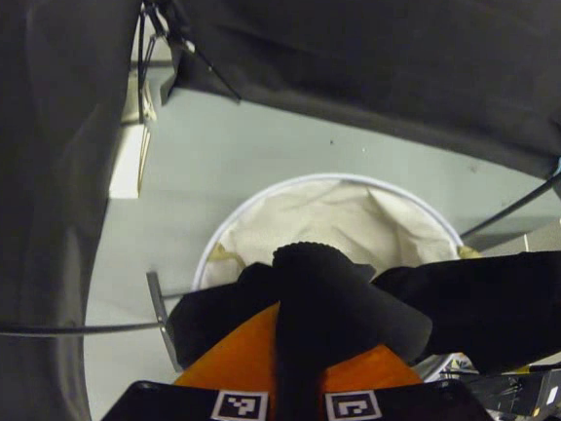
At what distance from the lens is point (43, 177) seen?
24.52 inches

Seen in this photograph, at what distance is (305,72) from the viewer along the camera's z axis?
92.5 cm

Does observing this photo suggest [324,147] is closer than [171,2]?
No

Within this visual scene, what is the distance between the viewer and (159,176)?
38.32 inches

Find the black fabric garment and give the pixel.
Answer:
[503,299]

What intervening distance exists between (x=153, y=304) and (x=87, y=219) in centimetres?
36.0

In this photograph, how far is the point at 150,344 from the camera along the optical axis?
2.409ft

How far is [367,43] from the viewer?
0.74 meters

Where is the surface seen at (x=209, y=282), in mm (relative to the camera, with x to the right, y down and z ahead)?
(-94, 110, 401)

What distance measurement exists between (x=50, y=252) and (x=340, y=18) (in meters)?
1.10

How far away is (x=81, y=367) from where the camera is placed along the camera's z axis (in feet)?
2.18

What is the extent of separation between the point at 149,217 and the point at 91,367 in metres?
0.58

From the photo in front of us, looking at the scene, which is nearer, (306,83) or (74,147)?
(74,147)

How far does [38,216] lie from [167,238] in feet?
1.29

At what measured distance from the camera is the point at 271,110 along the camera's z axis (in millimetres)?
1096

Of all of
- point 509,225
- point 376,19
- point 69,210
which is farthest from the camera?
point 509,225

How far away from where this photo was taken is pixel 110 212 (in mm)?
910

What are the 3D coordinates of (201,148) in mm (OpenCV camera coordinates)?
(-275, -235, 1024)
